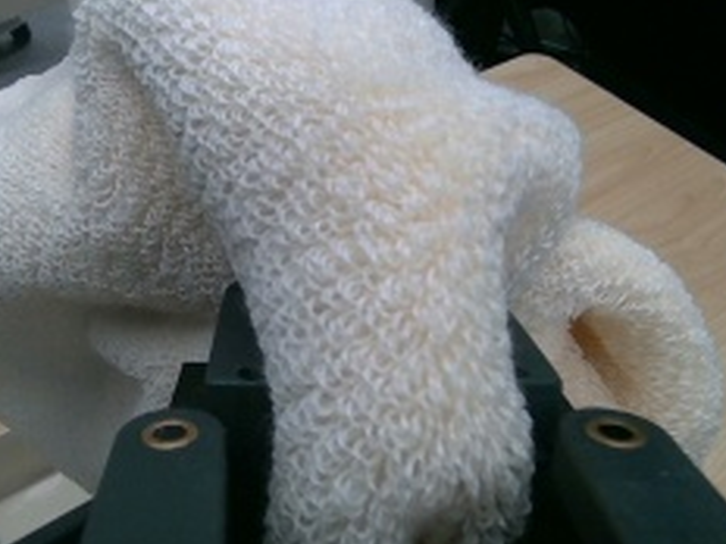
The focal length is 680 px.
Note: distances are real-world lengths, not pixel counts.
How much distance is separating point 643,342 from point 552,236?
0.096ft

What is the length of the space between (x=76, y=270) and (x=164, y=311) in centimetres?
1.8

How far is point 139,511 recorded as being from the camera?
0.194 ft

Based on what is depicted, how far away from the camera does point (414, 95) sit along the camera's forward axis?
84mm

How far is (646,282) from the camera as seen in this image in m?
0.117

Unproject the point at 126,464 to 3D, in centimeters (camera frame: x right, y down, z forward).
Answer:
(-2.3, 1.9, 6.5)

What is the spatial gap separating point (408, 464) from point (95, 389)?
97 mm

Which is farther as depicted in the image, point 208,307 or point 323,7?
point 208,307

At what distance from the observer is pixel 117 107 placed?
0.289 feet

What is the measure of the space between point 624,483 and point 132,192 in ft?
0.229

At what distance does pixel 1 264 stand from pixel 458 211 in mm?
74

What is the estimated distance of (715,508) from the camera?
0.214ft

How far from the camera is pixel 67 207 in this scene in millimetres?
97

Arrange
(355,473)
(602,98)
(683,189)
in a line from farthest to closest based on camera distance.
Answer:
(602,98)
(683,189)
(355,473)

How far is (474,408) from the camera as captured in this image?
0.249ft

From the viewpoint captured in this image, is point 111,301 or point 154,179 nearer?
point 154,179

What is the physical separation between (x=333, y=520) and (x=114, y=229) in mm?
52

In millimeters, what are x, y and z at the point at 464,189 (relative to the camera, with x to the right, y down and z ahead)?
(12, -10, 82)

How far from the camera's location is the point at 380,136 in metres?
0.080

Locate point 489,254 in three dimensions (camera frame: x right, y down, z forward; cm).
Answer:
(1.5, -0.2, 8.2)

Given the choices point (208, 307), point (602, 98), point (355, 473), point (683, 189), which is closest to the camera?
point (355, 473)

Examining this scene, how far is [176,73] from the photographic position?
0.261 ft

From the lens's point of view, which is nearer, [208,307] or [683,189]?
[208,307]
